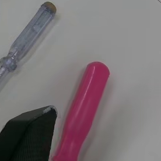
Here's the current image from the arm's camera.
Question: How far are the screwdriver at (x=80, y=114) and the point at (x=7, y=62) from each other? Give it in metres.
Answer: About 0.070 metres.

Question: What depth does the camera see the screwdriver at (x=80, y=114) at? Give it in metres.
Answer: About 0.178 metres.

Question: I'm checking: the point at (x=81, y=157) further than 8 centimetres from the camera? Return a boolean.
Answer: True

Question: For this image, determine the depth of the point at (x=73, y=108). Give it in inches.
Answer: About 7.1 inches.

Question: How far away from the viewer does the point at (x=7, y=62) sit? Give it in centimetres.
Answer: About 18.9 centimetres.

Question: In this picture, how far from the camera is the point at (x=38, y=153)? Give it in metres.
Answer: About 0.081 metres.

